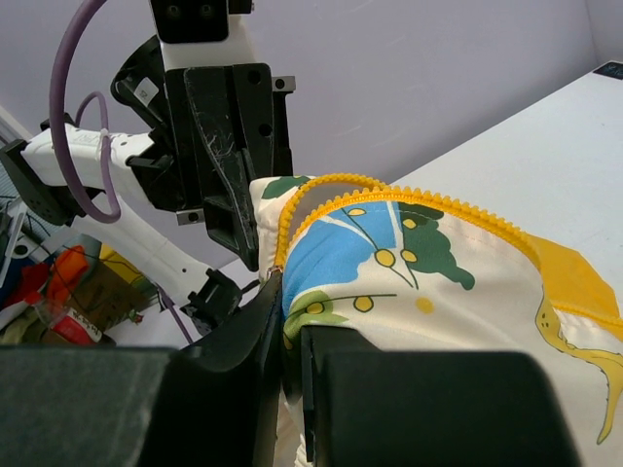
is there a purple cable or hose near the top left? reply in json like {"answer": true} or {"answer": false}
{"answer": true}
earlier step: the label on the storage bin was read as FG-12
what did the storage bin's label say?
the storage bin's label said FG-12.
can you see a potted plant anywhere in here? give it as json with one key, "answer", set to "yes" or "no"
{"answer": "no"}
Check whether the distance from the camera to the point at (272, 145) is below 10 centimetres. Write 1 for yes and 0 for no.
0
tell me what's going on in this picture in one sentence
a gripper is holding a cream cloth item with a colourful print and yellow zipper over a white surface, with another black and white robot arm right next to it and some clutter in the background.
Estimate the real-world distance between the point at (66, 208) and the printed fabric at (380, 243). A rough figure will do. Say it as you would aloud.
Fifty-one centimetres.
